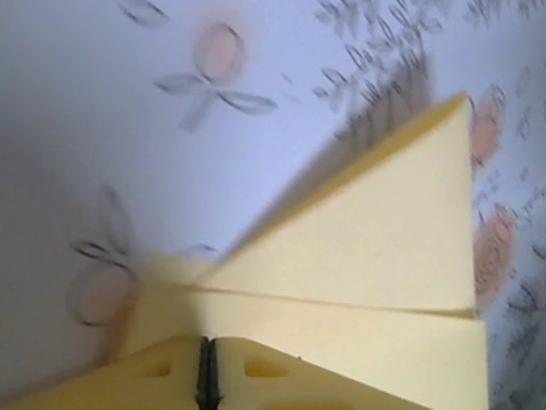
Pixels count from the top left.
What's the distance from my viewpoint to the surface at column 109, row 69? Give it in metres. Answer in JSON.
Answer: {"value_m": 0.073}
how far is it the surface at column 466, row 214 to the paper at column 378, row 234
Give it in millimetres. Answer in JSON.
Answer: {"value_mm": 33}
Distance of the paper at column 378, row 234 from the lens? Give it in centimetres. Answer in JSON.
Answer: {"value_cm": 12.5}
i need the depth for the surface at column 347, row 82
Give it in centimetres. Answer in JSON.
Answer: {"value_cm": 11.0}
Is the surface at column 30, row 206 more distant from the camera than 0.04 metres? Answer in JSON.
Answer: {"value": true}
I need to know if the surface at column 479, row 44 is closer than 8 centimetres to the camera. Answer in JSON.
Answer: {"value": false}
